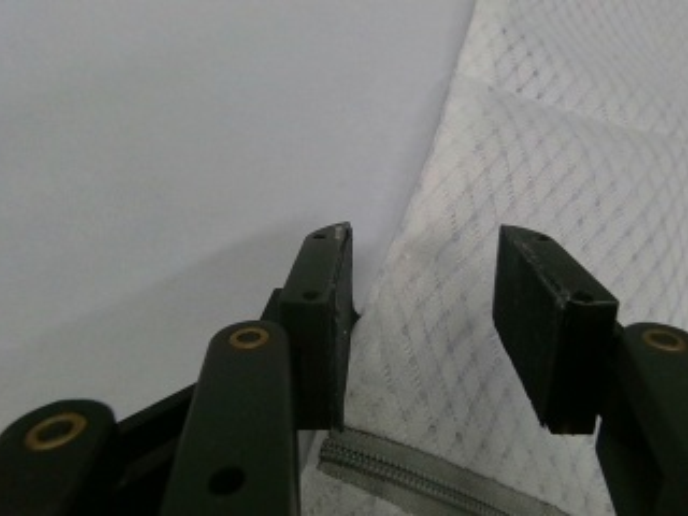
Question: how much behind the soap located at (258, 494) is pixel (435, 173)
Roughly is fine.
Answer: I don't see any soap in this image.

